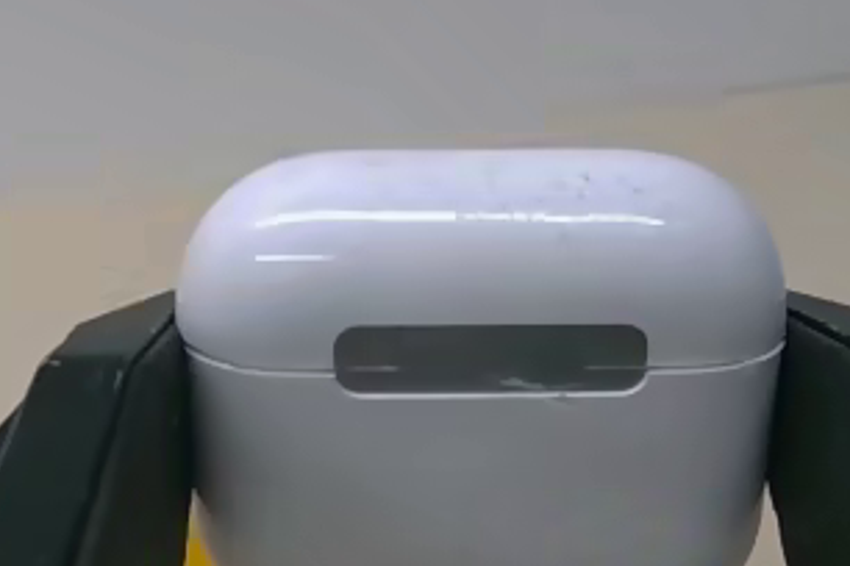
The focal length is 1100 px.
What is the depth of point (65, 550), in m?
0.062
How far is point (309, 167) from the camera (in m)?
0.089
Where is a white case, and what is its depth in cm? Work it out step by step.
Location: (481, 364)
Edge pixels: (195, 393), (770, 393)
Size in the image = 770 − 195 = 575 px
Physical size ≈ 4.6 cm
Distance from the camera = focal length × physical size / size in the image = 1100 × 4.6 / 575 = 8.8 cm
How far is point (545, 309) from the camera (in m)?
0.083
